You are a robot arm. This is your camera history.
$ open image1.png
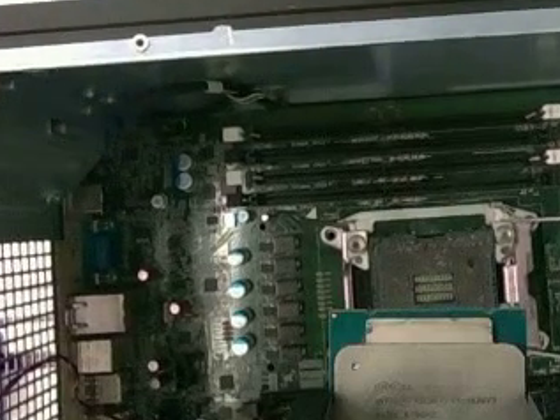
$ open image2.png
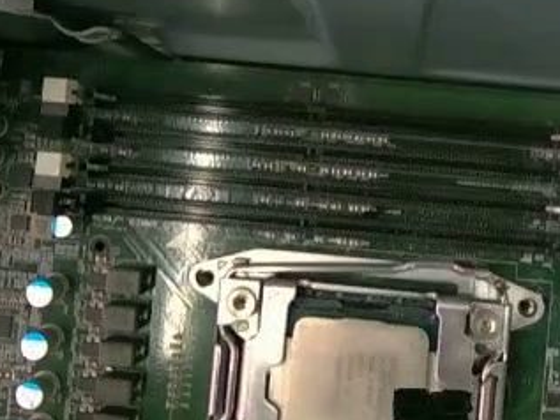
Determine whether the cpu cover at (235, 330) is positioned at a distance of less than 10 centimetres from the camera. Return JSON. {"result": false}
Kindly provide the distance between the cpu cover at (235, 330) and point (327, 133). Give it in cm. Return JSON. {"result_cm": 6.3}
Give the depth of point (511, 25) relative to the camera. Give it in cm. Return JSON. {"result_cm": 13.1}
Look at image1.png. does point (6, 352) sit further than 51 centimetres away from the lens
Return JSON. {"result": false}
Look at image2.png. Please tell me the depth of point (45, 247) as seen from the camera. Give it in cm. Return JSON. {"result_cm": 21.9}
